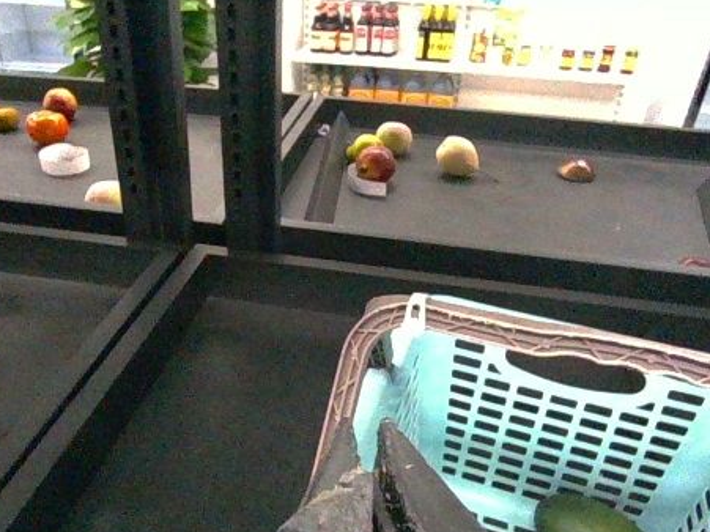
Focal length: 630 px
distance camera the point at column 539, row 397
About 21.1 inches.
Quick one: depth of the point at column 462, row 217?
About 46.5 inches.
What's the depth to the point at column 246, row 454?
About 24.5 inches.
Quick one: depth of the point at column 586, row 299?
About 32.9 inches.
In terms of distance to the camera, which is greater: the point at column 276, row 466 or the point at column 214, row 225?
The point at column 214, row 225.
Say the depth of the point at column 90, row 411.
About 22.8 inches.
